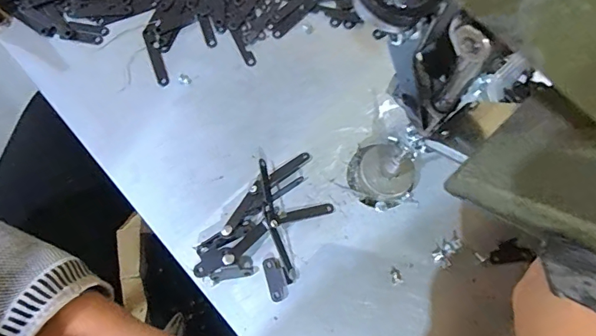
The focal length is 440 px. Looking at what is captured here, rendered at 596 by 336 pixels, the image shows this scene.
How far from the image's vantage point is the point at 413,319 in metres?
0.30

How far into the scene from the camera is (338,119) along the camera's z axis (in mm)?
339

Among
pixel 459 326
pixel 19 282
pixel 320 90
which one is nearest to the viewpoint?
pixel 19 282

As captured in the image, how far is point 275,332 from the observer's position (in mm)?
296

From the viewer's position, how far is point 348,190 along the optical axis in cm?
32.3

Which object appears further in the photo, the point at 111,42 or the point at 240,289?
the point at 111,42

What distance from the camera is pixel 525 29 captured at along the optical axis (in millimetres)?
92

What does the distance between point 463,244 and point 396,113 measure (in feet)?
0.36

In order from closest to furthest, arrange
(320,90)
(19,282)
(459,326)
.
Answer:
(19,282), (459,326), (320,90)

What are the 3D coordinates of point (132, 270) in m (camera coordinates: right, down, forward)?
(-0.184, 0.114, 0.485)

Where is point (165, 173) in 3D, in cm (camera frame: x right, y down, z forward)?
(-9.9, 0.4, 32.6)

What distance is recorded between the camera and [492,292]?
1.013 ft

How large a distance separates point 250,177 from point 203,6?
15.1 centimetres

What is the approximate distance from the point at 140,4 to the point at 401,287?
305 millimetres

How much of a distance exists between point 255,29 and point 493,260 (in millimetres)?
255

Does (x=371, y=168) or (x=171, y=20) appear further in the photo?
(x=171, y=20)

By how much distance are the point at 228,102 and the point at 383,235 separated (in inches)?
6.10

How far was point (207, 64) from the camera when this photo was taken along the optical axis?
1.150 feet

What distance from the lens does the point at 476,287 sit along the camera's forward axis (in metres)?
0.31

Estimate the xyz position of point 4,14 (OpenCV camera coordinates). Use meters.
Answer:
(-0.240, -0.126, 0.358)

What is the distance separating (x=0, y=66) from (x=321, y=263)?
1430mm

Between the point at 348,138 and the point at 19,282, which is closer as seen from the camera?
the point at 19,282

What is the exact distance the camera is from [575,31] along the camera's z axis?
0.273 ft
